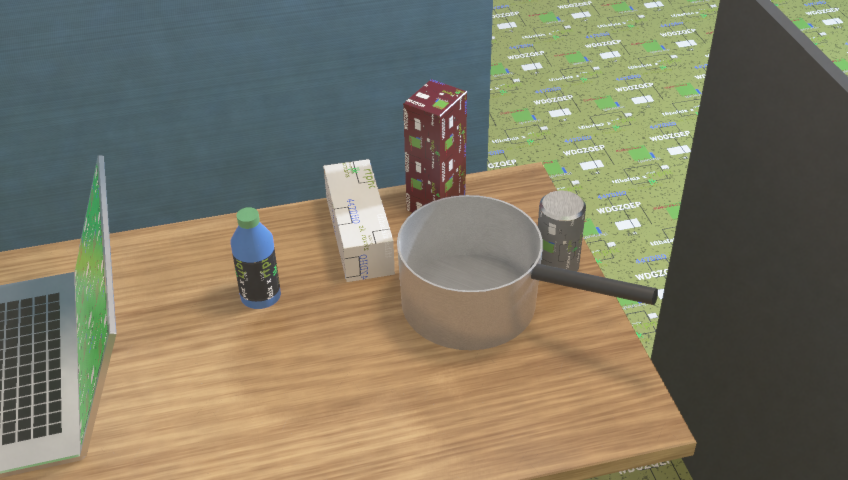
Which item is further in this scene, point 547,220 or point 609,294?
point 547,220

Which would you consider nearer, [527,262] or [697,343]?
[527,262]

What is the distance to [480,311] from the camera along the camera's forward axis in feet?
4.58

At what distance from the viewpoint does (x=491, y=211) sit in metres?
1.52

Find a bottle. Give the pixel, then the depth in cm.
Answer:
(255, 261), 145.1 cm

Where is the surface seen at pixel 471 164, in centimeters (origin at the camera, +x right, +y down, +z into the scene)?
(9.8, -15.5, 216.0)

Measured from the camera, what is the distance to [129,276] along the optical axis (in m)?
1.57

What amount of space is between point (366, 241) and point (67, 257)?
1.537 ft

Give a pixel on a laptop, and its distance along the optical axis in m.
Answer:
(57, 351), 1.438 m

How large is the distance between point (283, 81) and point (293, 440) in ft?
2.65

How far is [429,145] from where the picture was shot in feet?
5.11

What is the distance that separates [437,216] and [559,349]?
261 mm

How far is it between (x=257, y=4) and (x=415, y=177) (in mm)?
458

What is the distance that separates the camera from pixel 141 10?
5.793ft

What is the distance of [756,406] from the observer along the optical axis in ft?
5.81

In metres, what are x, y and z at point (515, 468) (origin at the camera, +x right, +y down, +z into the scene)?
(0.113, 0.283, 1.299)

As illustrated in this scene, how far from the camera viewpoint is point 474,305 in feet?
4.55

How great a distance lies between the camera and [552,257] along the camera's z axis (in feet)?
4.98

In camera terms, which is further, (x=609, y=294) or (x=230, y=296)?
(x=230, y=296)
